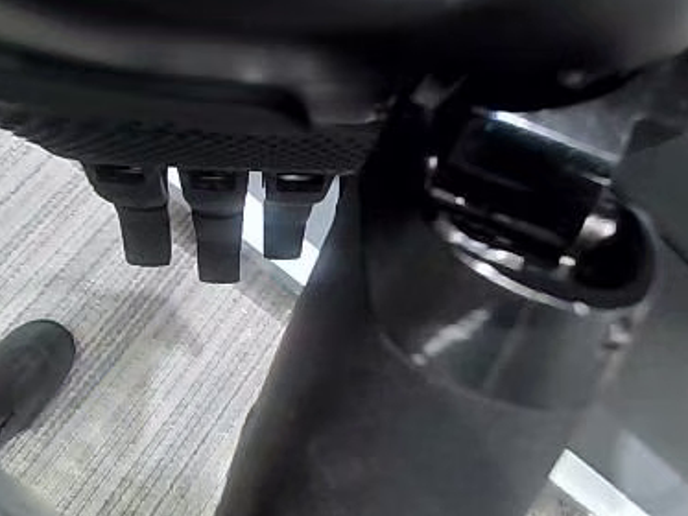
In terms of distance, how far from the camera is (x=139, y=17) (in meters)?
0.051

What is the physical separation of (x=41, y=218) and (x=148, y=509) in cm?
32.7

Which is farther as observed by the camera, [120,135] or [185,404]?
[185,404]

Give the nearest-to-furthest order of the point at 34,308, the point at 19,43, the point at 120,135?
the point at 19,43
the point at 120,135
the point at 34,308

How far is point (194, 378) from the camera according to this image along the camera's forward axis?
1.962ft

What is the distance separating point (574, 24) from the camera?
55 millimetres

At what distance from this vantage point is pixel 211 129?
0.070 metres

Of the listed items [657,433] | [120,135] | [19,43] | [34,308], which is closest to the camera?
[19,43]

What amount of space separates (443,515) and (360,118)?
4.9 centimetres

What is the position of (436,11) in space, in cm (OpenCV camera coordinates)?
(0.8, -2.3, 5.3)

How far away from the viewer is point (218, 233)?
15.9 centimetres

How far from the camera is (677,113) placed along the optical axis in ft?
0.219

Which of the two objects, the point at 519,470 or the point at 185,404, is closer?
the point at 519,470

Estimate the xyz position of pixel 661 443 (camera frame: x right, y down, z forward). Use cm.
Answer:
(35.3, 20.9, 65.9)

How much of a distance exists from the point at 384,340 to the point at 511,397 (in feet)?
0.047

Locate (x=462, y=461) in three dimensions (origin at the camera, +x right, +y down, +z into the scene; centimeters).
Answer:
(1.3, 2.4, 6.5)

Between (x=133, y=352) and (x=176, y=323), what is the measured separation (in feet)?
0.180

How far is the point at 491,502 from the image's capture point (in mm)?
68

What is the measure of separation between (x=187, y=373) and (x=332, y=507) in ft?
1.832

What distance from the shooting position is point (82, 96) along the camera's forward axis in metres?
0.059

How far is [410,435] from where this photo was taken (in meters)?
0.065

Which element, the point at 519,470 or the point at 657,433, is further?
the point at 657,433
